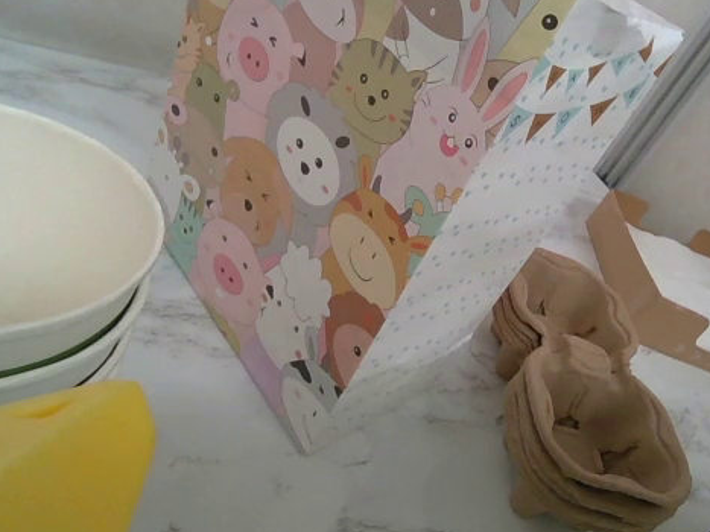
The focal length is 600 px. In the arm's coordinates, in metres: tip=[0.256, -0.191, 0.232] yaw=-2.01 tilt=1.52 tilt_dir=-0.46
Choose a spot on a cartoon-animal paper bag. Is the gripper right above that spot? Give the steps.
Cartoon-animal paper bag: at (371, 175)
Spot straight below the gripper: below the picture
Error right in the picture ≈ -0.013 m
Error up in the picture ≈ 0.171 m
Picture right, in the arm's axes = (cos(yaw), sin(yaw)) = (cos(-2.01), sin(-2.01)) = (-0.425, -0.905)
Picture up, in the arm's axes = (-sin(yaw), cos(yaw)) = (0.905, -0.425)
Move = error right × picture right + error up × picture up = -0.013 × (-0.425, -0.905) + 0.171 × (0.905, -0.425) = (0.160, -0.061) m
Goal = tip + move = (0.256, -0.191) + (0.160, -0.061) = (0.416, -0.252) m
Length of the move = √(0.160² + (-0.061)²) = 0.171 m
Lined up (within 0.02 m)? 0.171 ≥ 0.02, so no
